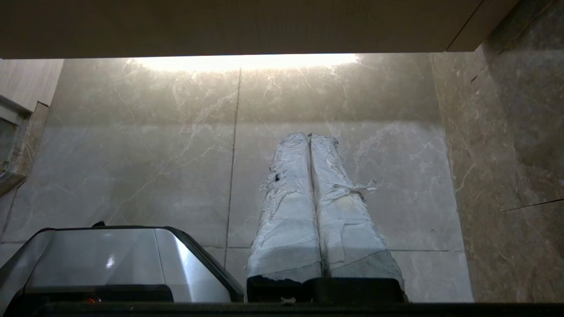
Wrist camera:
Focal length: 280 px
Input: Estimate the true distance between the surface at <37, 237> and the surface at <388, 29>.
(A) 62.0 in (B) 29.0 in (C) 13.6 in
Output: B
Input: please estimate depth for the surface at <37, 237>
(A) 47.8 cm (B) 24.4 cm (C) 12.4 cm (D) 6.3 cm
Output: A
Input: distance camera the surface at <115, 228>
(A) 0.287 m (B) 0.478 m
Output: B
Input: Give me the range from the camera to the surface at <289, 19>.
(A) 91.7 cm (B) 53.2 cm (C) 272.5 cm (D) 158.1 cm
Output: B
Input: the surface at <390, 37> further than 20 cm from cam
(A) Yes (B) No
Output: A
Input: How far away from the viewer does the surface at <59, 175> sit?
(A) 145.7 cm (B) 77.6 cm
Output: B
